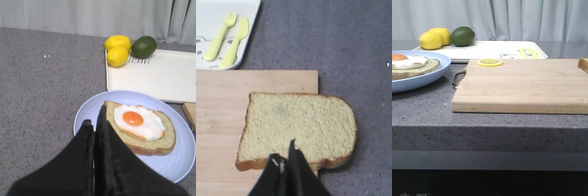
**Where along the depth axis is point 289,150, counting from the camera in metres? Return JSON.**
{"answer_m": 0.114}

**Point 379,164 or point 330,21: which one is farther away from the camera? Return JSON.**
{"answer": "point 330,21"}

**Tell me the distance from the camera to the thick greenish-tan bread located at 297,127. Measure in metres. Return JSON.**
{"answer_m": 0.347}

